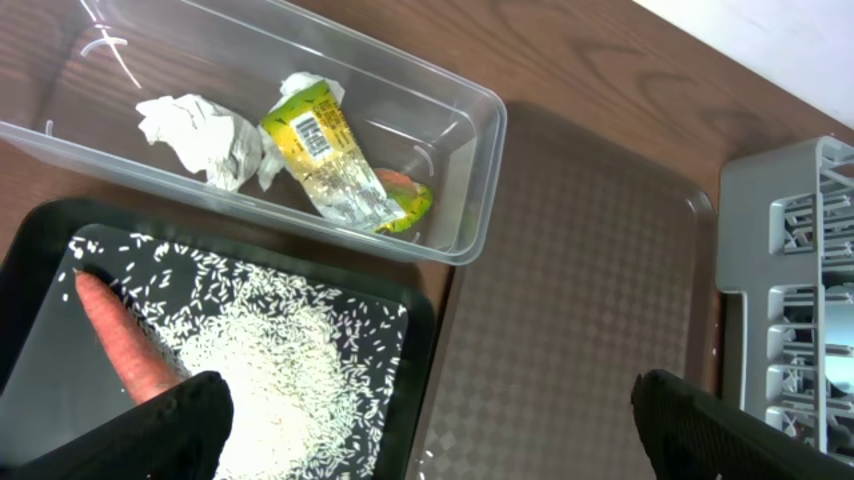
- How far ahead along the tool axis is the shallow black rectangular tray at (63, 215) from the TCP?
[A] 20.0 centimetres
[B] 9.3 centimetres
[C] 2.0 centimetres
[D] 4.3 centimetres
- [A] 20.0 centimetres
- gap between jaw tips and the carrot at (150, 378)?
[A] 26.6 centimetres
[B] 123.3 centimetres
[C] 12.4 centimetres
[D] 57.3 centimetres
- [A] 26.6 centimetres
- Looking at the image, does the shallow black rectangular tray at (63, 215) sit to the right of the end effector?
[A] No
[B] Yes
- [A] No
